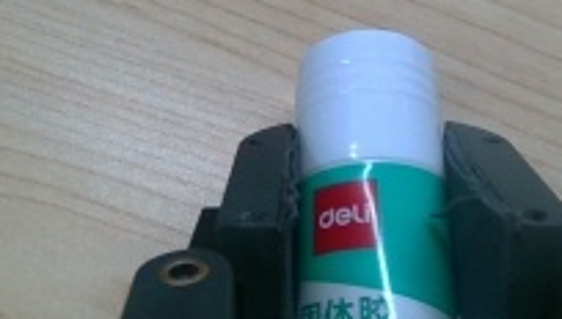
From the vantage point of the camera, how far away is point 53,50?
0.138m

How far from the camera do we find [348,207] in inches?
3.29

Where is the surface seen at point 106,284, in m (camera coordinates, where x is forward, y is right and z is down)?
(0.112, -0.032, 0.023)

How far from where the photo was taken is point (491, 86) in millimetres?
124

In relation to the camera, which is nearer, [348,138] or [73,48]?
[348,138]

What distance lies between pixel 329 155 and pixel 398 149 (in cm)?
1.0

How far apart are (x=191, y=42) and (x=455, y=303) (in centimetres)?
8.4

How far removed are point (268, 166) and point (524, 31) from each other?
0.078 meters

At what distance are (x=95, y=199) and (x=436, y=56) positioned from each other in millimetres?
77

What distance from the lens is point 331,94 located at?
93 mm

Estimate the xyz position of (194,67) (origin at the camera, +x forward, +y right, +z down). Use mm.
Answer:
(133, -19, -20)

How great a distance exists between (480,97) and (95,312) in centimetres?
8.6

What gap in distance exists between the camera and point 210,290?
6.7cm

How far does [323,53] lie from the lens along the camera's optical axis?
9.7 centimetres

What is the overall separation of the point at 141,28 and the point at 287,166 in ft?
0.225

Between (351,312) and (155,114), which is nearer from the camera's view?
(351,312)

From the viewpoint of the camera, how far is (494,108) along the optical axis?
122 mm

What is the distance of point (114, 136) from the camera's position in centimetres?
12.6

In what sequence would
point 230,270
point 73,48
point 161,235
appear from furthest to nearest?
point 73,48, point 161,235, point 230,270

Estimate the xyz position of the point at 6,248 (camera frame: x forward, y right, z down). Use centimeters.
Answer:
(11.7, -5.2, 1.7)

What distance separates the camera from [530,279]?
0.070 m

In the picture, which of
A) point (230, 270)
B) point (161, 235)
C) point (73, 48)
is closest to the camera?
point (230, 270)

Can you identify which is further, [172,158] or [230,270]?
[172,158]
